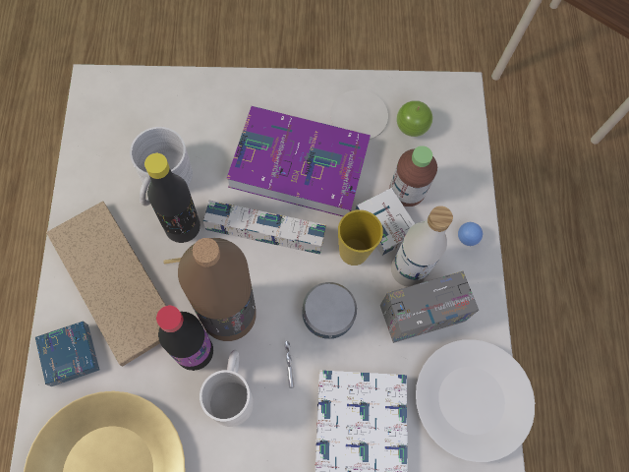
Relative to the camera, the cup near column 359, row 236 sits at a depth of one hundred five centimetres.
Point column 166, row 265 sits one hundred three centimetres from the camera.
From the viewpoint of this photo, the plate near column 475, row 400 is ninety-seven centimetres away.
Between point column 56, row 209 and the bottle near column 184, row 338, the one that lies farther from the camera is point column 56, row 209.
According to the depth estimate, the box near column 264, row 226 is one hundred two centimetres from the camera.
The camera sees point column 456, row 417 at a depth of ninety-six centimetres.
